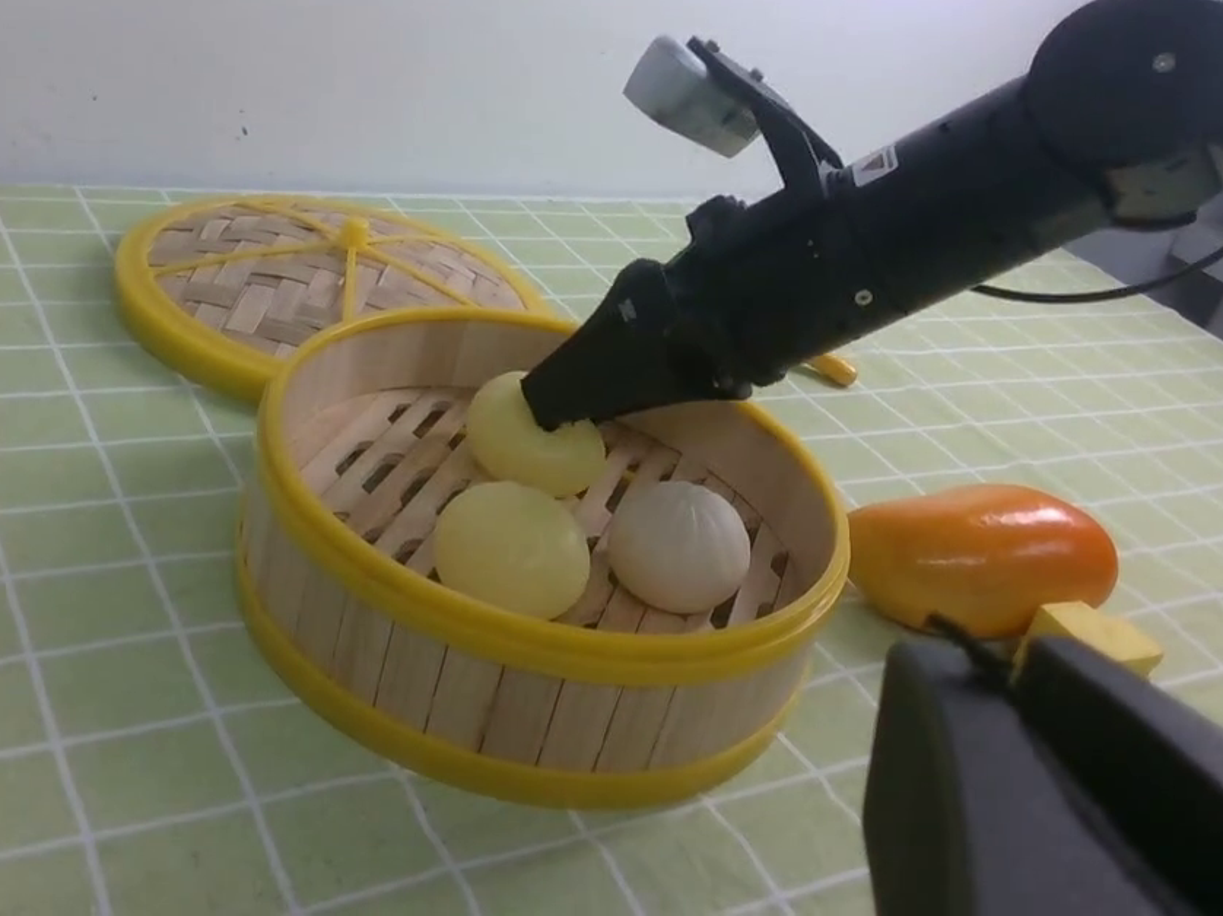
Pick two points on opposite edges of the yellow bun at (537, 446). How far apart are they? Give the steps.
True size ~ 5.7 cm
Opposite edges: (472, 400), (590, 483)
Size in the image = sqrt((590 - 472)**2 + (483 - 400)**2) = 144 px
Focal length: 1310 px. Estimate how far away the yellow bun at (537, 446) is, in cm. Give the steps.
Distance = focal length * true size / size in the image = 1310 * 5.7 / 144 = 51.9 cm
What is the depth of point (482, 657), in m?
0.392
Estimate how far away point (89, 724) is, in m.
0.403
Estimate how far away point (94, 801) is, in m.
0.378
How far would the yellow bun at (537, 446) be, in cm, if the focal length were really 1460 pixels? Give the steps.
Distance = focal length * true size / size in the image = 1460 * 5.7 / 144 = 57.8 cm
